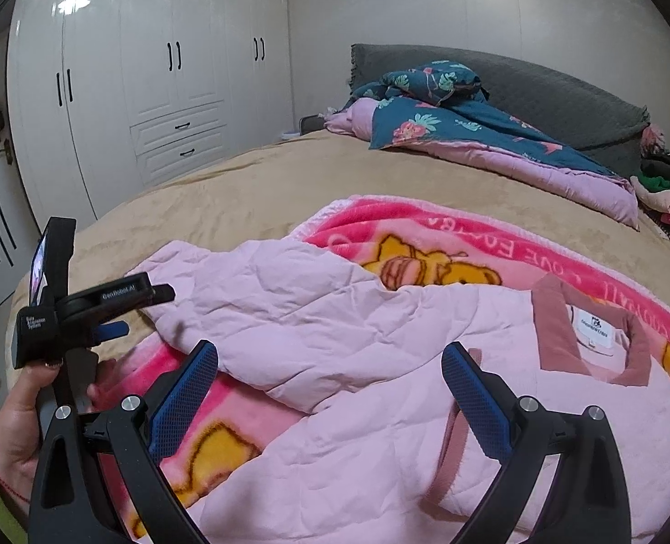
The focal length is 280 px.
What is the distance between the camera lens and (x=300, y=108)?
92.07 inches

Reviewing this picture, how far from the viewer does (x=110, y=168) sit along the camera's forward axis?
123.9 cm

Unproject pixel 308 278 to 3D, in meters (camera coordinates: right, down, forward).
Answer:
(-0.028, 0.006, 0.295)

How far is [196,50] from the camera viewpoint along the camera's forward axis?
133.3 cm

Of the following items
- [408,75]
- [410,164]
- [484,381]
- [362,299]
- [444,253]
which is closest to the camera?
[484,381]

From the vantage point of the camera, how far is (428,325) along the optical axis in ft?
0.885

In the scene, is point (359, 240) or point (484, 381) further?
point (359, 240)

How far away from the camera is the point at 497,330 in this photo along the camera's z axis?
0.264 meters

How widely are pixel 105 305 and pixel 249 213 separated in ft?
1.590

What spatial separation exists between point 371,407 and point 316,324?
94 mm

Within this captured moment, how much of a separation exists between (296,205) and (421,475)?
58.5cm

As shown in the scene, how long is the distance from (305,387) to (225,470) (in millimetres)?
105

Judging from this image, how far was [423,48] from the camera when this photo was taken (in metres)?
1.391

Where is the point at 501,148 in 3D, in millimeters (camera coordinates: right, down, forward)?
(635, -466, 846)

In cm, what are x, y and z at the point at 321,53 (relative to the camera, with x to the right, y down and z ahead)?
(-11.3, -190.0, 188.3)

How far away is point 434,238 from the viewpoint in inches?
17.82

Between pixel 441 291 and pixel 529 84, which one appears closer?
pixel 441 291

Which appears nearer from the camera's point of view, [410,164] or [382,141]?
[410,164]

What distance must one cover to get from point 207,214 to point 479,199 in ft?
2.340

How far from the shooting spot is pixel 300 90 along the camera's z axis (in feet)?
7.281

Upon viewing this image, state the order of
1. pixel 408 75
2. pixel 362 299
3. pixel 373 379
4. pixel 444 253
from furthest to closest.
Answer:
pixel 408 75, pixel 444 253, pixel 362 299, pixel 373 379

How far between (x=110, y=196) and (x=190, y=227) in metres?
1.381

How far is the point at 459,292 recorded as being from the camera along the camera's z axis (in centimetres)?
31.8
